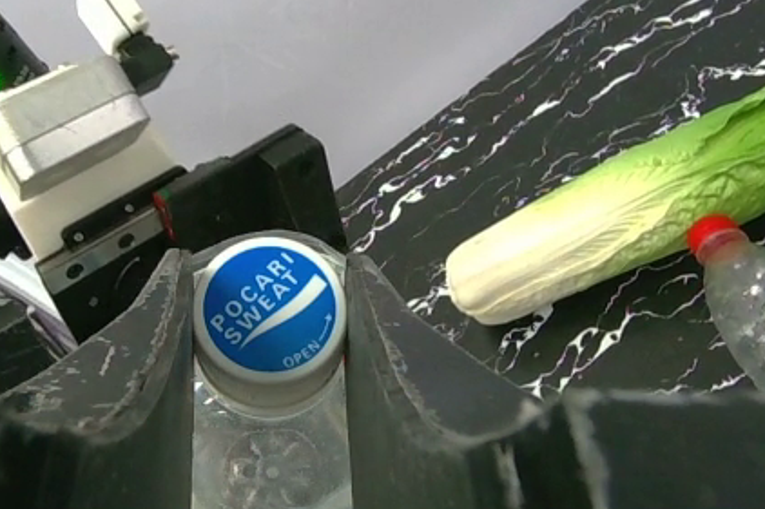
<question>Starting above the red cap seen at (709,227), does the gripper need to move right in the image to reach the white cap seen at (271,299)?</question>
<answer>No.</answer>
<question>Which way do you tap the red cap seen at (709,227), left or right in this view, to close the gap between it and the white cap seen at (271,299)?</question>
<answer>Left.</answer>
